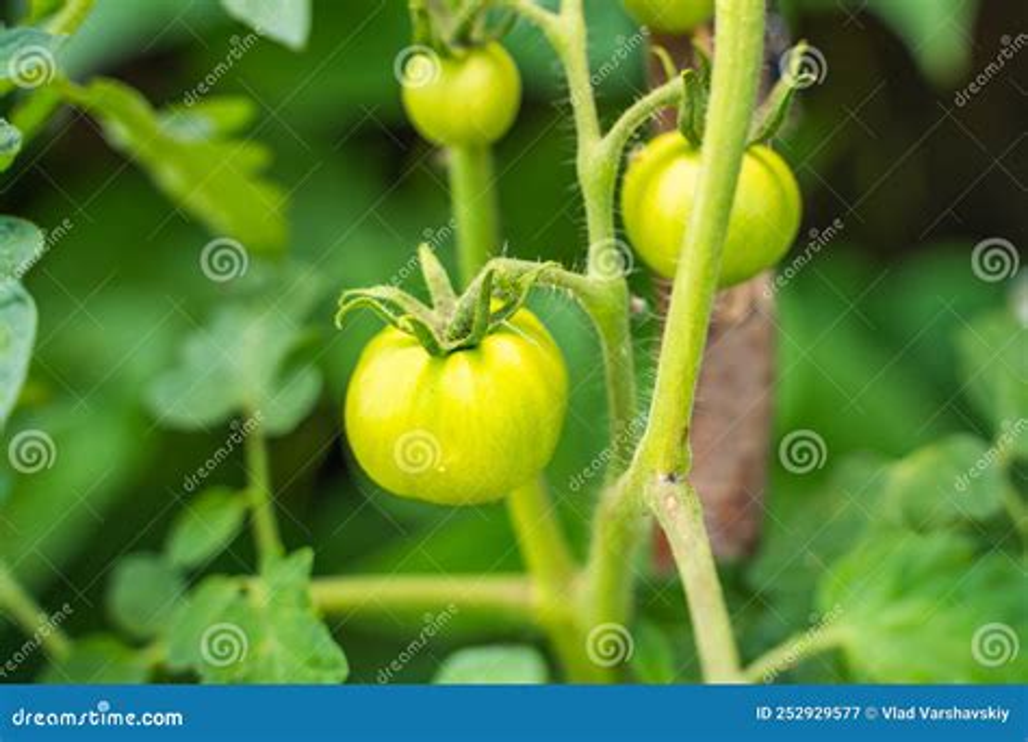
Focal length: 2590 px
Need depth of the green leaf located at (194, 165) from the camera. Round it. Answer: 79 centimetres
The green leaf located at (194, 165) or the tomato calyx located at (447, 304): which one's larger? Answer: the green leaf
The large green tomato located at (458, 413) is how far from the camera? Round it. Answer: 61 centimetres
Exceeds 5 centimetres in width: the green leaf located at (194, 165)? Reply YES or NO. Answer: NO
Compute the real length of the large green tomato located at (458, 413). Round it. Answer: 5 centimetres
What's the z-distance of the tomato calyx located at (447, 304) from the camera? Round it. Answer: 62 centimetres
